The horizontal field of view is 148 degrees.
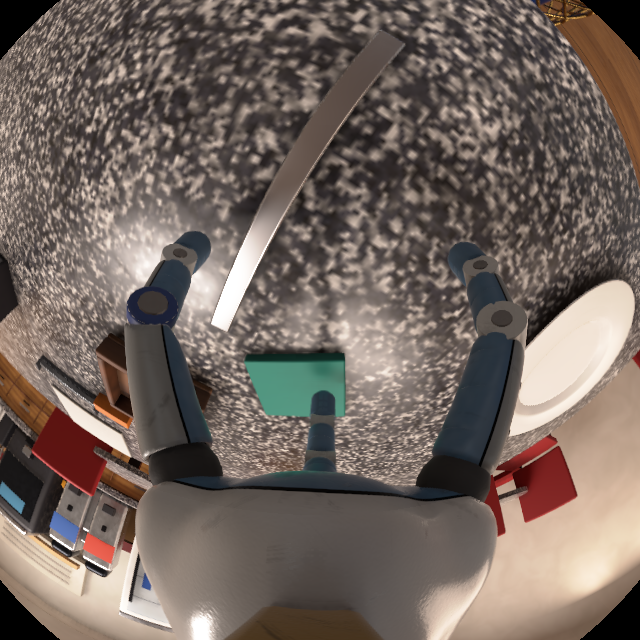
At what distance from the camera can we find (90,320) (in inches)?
7.39

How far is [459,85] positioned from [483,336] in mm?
134

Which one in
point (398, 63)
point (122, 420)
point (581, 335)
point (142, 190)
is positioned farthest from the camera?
point (122, 420)

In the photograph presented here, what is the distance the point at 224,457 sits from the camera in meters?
0.354

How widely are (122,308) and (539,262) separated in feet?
1.140

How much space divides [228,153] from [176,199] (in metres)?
0.044

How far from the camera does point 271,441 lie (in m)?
0.294

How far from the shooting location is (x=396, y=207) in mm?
124

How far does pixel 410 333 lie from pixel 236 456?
0.336 meters

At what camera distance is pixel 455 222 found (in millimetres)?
125

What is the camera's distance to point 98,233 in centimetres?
13.2

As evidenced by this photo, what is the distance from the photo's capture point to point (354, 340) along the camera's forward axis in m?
0.182

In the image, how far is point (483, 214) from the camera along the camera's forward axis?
11.9 centimetres

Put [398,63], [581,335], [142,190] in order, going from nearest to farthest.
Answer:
1. [398,63]
2. [142,190]
3. [581,335]

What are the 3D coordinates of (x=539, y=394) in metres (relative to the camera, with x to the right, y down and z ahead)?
(0.281, 0.095, 0.220)

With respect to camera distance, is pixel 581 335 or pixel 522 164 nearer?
pixel 522 164

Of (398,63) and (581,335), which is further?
(581,335)

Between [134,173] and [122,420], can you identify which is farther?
[122,420]

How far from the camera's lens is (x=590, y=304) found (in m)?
0.127

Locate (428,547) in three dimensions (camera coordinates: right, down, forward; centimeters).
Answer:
(1.5, 3.1, 2.1)

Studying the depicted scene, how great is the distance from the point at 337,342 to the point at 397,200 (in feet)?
0.354

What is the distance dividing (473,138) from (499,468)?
6.556ft

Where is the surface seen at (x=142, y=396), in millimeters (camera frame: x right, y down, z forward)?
(-43, 19, 48)
